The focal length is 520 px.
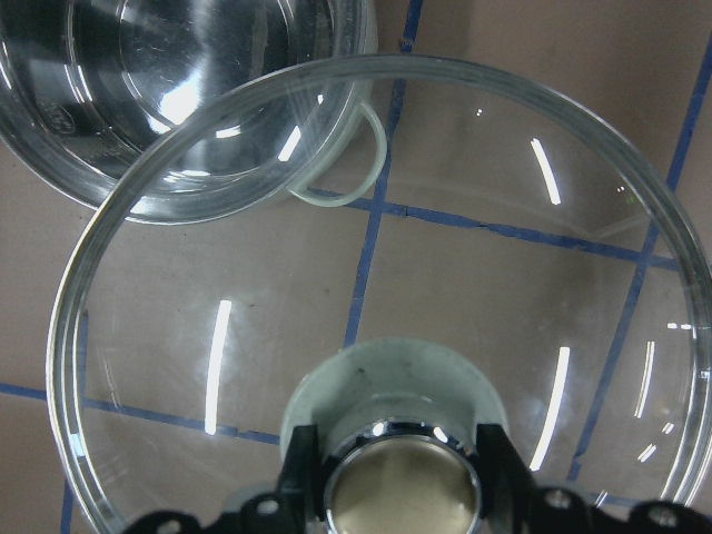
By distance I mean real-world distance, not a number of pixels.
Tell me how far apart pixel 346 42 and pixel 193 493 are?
0.423m

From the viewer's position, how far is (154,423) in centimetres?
49.6

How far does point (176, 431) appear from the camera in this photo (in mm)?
498

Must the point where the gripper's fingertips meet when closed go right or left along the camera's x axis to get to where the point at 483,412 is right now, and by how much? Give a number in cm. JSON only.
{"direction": "right", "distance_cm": 2.5}

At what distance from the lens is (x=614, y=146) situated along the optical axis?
0.183 meters

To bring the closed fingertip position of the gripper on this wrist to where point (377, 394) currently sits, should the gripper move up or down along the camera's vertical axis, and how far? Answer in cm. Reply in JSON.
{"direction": "up", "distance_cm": 2.2}

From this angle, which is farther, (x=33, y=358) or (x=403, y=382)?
(x=33, y=358)

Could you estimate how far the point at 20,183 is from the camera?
0.452 m

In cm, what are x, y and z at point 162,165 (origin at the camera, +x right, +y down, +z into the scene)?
(-6.8, -3.6, 18.1)

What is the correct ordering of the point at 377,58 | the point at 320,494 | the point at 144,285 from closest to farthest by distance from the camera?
the point at 320,494
the point at 377,58
the point at 144,285

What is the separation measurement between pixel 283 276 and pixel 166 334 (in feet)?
0.407

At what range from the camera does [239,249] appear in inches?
18.05

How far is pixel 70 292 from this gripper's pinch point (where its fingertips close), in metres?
0.124

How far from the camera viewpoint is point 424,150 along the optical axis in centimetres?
43.3

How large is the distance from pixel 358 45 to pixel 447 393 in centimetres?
22.4

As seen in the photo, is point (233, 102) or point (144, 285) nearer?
point (233, 102)

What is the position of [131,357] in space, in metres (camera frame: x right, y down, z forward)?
(-0.212, 0.085, 0.485)

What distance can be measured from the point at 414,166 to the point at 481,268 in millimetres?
107

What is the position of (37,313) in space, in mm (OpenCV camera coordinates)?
(-298, 43, 479)

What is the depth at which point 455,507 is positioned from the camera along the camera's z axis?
13.0 cm

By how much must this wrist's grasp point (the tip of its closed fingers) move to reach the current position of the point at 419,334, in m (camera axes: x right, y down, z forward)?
(0.044, 0.004, 0.311)

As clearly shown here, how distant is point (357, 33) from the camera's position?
298 millimetres

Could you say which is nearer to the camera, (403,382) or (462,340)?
(403,382)

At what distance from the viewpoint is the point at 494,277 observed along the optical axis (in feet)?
1.497

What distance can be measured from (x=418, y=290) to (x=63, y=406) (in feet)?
1.048

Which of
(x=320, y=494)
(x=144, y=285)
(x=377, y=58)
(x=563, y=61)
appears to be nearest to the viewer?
(x=320, y=494)

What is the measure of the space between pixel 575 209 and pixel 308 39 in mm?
258
